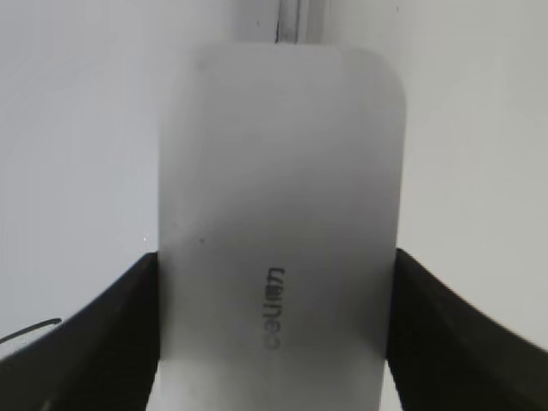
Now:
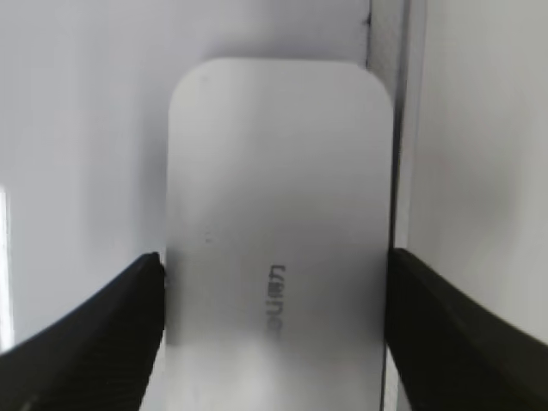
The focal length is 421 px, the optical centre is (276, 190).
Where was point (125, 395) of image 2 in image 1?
on the gripper
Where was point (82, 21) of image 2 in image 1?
[119, 80]
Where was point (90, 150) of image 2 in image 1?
[121, 157]
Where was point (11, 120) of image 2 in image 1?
[72, 136]
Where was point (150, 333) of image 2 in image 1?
on the gripper
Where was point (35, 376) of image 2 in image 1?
on the gripper
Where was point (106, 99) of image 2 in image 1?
[132, 127]
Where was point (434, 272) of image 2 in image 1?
on the gripper
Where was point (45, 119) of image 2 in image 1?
[93, 137]
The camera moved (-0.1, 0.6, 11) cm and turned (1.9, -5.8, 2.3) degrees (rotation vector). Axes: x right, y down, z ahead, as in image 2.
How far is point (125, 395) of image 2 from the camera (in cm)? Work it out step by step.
Same point in image 1: it moves with the camera, so can't triangulate
Depth: about 9.1 cm
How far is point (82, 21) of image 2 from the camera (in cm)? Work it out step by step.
Same point in image 1: (119, 80)
Lens distortion: small
With the camera's turn undone = (119, 80) rotated by (-1.9, 5.8, -2.3) degrees = (163, 103)
Parallax in y = 103 - 21 = 82 px
Pixels from centre = 103 - 190 = -87 px
Depth = (focal length * move down - pixels from centre * move ahead) / parallax = (421 * 0.6 - (-87) * 11) / 82 = (252.6 - (-957)) / 82 = 1209.6 / 82 = 14.8 cm
